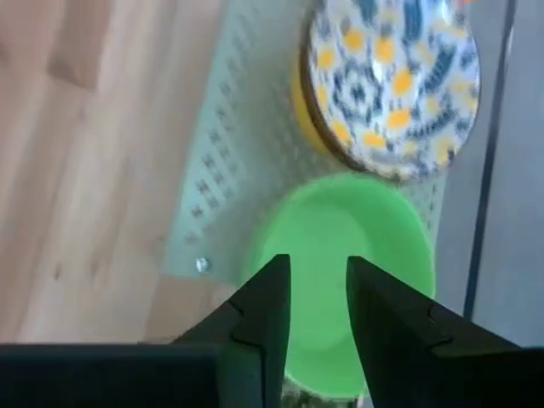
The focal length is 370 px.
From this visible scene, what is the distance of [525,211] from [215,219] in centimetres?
223.2

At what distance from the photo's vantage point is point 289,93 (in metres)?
0.255

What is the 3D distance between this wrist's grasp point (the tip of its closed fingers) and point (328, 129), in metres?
0.117

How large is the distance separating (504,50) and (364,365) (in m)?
2.342

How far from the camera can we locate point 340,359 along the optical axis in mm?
208

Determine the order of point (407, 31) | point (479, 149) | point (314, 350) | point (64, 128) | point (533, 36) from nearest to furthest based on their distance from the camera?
1. point (314, 350)
2. point (407, 31)
3. point (64, 128)
4. point (479, 149)
5. point (533, 36)

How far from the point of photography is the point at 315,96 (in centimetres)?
20.1

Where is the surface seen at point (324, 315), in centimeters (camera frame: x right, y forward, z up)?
(3.3, 22.5, -6.9)

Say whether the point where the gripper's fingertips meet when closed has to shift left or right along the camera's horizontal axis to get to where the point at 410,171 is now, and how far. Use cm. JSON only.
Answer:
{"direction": "right", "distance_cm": 6.8}

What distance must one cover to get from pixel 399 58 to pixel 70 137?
26.9 centimetres

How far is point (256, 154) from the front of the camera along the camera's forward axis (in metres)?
0.243

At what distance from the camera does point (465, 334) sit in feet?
0.199

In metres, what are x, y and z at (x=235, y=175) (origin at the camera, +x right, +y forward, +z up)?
(-0.023, 0.237, 0.018)

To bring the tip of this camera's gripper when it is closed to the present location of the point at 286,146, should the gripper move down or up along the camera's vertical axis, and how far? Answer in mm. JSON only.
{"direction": "up", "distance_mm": 59}

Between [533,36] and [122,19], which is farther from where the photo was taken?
[533,36]

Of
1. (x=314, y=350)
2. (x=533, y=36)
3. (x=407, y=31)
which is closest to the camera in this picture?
(x=314, y=350)

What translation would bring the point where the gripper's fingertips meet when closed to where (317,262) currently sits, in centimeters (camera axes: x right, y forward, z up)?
(1.5, 12.3, -1.7)

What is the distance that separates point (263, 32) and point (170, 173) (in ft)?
0.535

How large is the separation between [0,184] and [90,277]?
0.101 m

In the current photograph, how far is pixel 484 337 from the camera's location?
0.060 metres

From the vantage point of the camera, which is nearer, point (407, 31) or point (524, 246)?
point (407, 31)

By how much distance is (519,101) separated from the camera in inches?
76.85

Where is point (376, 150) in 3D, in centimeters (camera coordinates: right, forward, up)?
(6.4, 22.4, 3.3)

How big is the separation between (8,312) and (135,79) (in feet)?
0.725

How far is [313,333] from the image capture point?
0.703 ft

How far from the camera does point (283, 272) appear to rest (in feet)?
0.306
